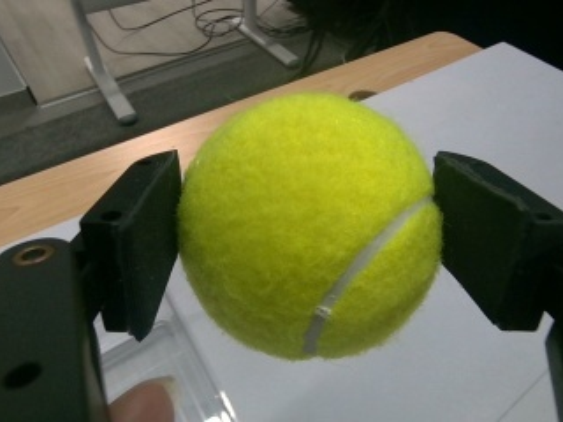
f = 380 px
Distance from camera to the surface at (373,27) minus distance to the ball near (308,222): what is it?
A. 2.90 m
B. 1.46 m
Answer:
B
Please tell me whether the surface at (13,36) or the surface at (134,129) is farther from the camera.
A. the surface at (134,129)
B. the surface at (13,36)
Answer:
B
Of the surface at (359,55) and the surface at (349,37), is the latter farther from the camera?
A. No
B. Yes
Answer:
B
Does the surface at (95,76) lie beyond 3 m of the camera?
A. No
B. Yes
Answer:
A
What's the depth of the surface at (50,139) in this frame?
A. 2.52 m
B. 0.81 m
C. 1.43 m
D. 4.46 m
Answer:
C
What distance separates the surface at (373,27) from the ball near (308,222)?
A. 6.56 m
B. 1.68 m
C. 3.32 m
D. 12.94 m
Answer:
B
